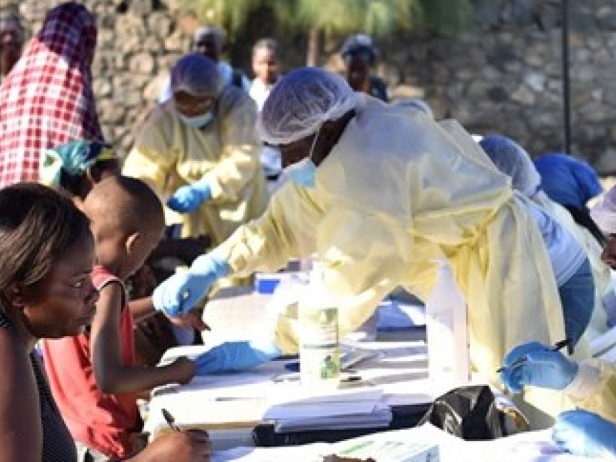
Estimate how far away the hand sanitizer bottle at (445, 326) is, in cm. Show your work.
Edges: (443, 261), (449, 390)
True size ≈ 27.3 cm
Size in the image = √((449 − 443)² + (390 − 261)²) = 129 px
Focal length ≈ 1420 px
Depth = focal length × true size / size in the image = 1420 × 27.3 / 129 = 300.5 cm
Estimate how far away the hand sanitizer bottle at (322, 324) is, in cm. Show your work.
Edges: (315, 262), (321, 386)
True size ≈ 26.6 cm
Size in the image = √((321 − 315)² + (386 − 262)²) = 124 px
Depth = focal length × true size / size in the image = 1420 × 26.6 / 124 = 304.6 cm
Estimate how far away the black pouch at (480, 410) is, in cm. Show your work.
Edges: (419, 422), (522, 416)
True size ≈ 18.7 cm
Size in the image = √((522 − 419)² + (422 − 416)²) = 103 px
Depth = focal length × true size / size in the image = 1420 × 18.7 / 103 = 257.8 cm
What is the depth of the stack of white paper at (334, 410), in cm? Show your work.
Edges: (262, 414), (391, 408)
True size ≈ 25.0 cm
Size in the image = √((391 − 262)² + (414 − 408)²) = 129 px
Depth = focal length × true size / size in the image = 1420 × 25.0 / 129 = 275.2 cm
